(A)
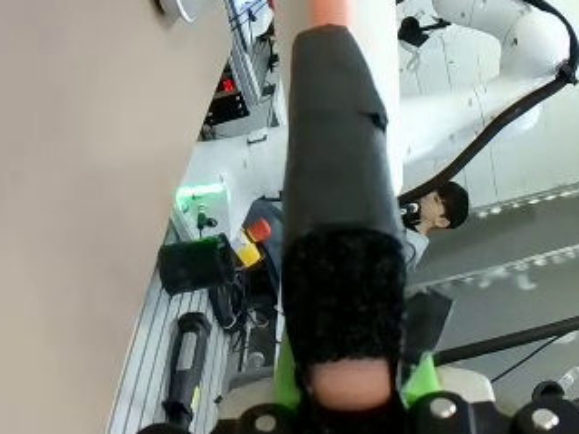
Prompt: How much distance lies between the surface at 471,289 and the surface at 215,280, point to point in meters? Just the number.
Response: 3.249

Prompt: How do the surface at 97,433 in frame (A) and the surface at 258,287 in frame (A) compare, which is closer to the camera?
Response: surface at 97,433 in frame (A)

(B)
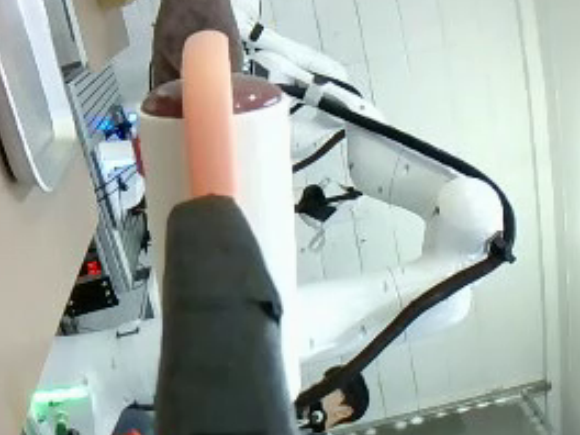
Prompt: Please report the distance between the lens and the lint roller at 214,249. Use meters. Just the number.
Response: 0.135

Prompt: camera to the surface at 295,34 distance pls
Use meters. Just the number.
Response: 4.007

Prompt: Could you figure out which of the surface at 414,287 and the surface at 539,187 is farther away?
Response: surface at 539,187

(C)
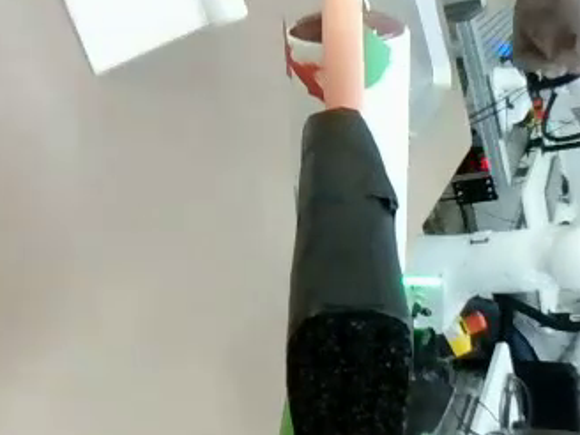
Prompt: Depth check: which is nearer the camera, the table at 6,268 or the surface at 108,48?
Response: table at 6,268

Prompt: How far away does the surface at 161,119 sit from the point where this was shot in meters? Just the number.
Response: 0.454

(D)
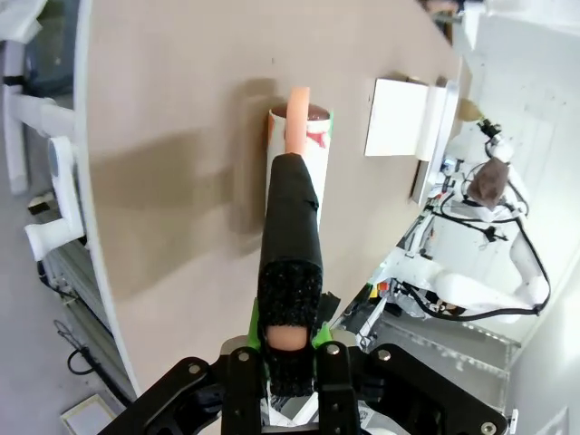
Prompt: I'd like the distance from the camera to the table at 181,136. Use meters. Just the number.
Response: 0.166

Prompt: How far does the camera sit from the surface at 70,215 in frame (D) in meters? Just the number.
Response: 0.241

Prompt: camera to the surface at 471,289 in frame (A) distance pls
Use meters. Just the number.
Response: 3.993

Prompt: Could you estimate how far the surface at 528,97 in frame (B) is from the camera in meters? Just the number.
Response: 4.156

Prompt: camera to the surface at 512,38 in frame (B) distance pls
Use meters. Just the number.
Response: 4.083

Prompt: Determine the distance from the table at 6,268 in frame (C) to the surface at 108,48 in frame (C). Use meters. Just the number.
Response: 0.156

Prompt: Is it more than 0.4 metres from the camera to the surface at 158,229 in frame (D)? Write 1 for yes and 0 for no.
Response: 0

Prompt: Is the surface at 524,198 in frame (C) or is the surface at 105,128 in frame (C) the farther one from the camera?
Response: surface at 524,198 in frame (C)

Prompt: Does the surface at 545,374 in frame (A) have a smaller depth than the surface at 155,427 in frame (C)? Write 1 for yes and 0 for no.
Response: 0

